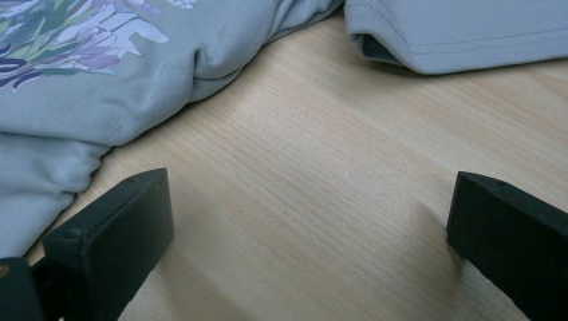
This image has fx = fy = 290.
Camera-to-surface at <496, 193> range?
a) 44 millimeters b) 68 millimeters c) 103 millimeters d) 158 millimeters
b
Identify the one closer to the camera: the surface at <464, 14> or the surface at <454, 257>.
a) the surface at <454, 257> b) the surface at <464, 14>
a
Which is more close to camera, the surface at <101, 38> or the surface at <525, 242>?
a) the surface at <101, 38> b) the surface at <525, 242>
b
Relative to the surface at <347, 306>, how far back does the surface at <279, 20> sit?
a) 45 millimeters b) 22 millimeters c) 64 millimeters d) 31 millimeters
a
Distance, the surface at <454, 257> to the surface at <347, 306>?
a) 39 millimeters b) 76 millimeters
a
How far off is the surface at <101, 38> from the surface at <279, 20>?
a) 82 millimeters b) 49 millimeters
a
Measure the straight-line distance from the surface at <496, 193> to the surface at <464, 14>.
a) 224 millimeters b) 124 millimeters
b
